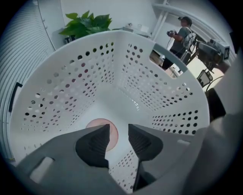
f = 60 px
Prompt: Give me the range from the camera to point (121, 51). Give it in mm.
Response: Close to 130 mm.

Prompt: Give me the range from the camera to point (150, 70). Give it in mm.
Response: Close to 127 mm.

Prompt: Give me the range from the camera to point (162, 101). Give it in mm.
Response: Close to 158 mm.

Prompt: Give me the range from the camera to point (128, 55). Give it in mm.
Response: Close to 135 mm.

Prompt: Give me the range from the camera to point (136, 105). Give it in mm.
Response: Close to 260 mm.

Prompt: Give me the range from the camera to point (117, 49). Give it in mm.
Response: Close to 124 mm.

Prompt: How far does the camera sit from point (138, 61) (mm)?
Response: About 131 mm from the camera.

